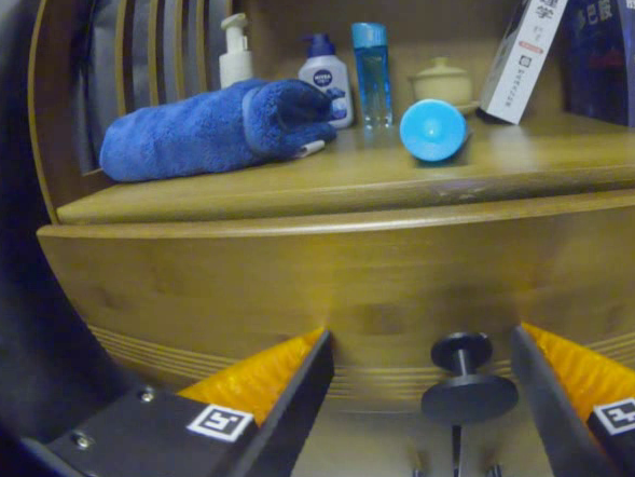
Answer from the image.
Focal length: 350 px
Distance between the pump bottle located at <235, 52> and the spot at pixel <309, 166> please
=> Approx. 0.278 metres
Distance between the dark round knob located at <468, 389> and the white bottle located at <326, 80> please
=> Approx. 0.390 metres
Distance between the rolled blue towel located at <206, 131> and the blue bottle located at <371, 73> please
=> Approx. 0.234 metres
